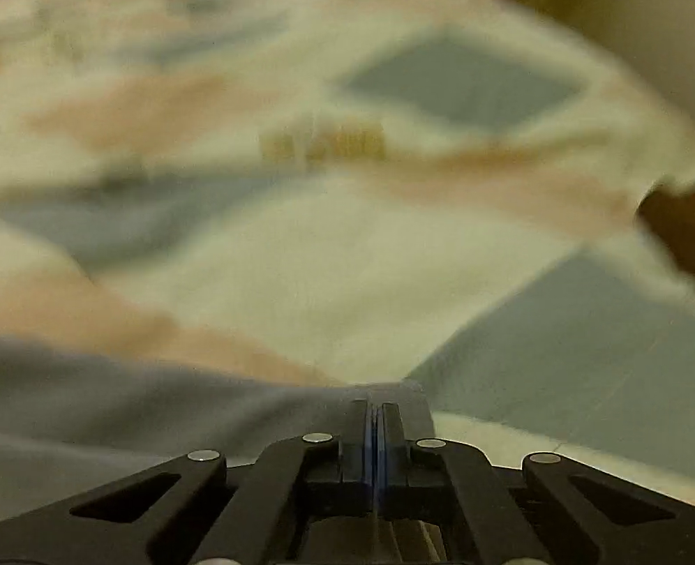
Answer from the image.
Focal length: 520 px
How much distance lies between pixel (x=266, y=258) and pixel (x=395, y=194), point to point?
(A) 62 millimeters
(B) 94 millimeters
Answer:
(B)
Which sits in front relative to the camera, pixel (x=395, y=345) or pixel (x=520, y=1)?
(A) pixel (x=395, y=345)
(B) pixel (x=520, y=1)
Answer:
(A)
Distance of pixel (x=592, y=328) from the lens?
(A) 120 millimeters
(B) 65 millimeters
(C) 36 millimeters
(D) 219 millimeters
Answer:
(D)
